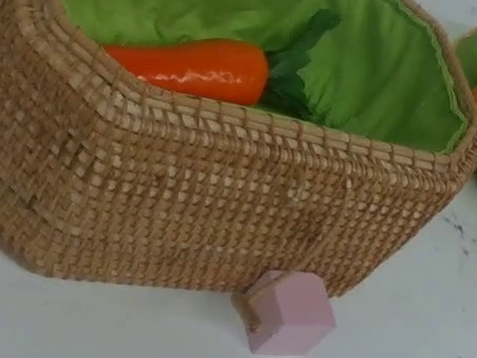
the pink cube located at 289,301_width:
2 inches.
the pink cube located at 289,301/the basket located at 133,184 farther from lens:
The pink cube.
